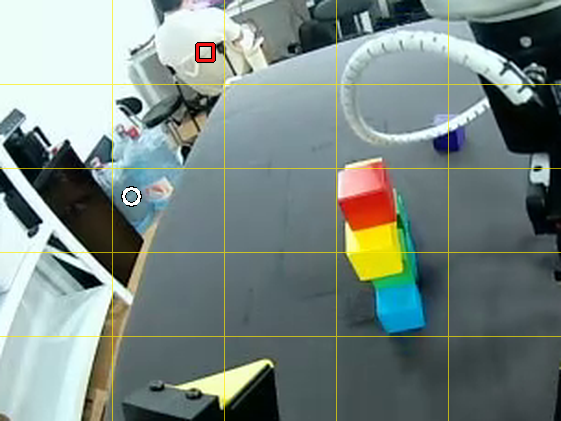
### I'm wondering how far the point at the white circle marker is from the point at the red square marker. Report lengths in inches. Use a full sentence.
The distance of the point at the red square marker from the point at the white circle marker is about 34.1 in.

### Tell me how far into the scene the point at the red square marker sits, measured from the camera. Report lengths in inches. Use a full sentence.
From the lens, the point at the red square marker is about 78.4 in away.

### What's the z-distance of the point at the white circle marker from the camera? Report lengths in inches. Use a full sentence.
As far as I can tell, the point at the white circle marker is 83.0 in from the camera.

